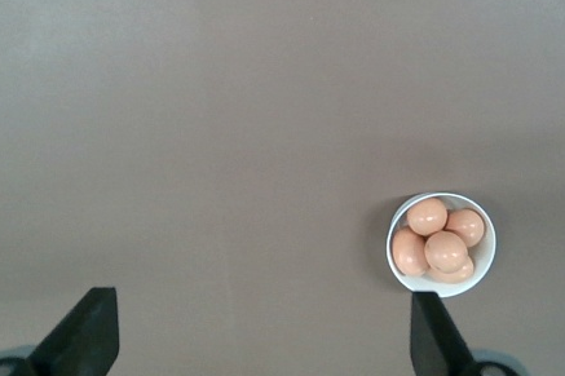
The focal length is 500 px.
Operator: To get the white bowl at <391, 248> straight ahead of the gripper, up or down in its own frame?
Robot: It's down.
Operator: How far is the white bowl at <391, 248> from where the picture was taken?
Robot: I'd say 0.558 m.
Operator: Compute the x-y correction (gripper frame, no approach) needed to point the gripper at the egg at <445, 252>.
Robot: Move the gripper 0.161 m to the right and 0.116 m down.
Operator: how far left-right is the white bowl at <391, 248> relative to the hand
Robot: Close to 0.114 m to the right.
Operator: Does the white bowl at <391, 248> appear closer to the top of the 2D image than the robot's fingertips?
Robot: Yes.
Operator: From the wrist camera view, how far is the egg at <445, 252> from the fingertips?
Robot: My estimate: 0.387 m.
